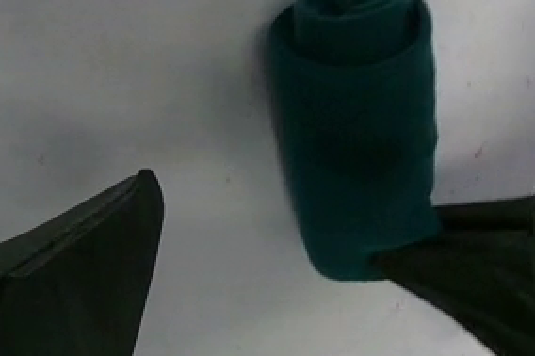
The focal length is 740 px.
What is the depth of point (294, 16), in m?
0.205
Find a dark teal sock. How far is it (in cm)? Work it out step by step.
Pixel: (349, 48)
Opposite edges: (279, 137), (435, 126)
Span in pixels = sqrt((435 - 279)^2 + (137 - 126)^2) = 156 px
Physical span ≈ 4.5 cm
Distance = focal length * physical span / span in pixels = 740 * 4.5 / 156 = 21.3 cm
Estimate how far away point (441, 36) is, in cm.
26.1
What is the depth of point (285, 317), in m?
0.251
